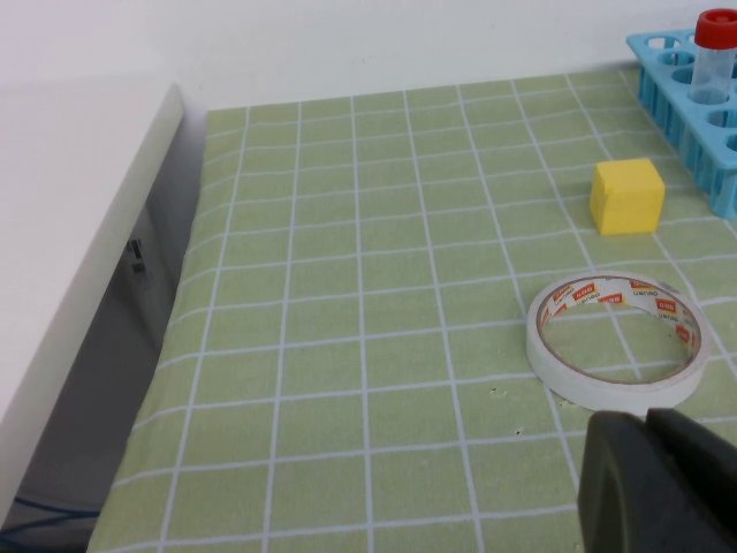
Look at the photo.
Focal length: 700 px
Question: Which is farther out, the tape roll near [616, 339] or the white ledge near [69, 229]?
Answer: white ledge

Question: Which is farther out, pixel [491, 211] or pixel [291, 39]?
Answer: pixel [291, 39]

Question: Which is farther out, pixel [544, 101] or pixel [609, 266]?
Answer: pixel [544, 101]

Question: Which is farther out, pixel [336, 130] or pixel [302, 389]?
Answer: pixel [336, 130]

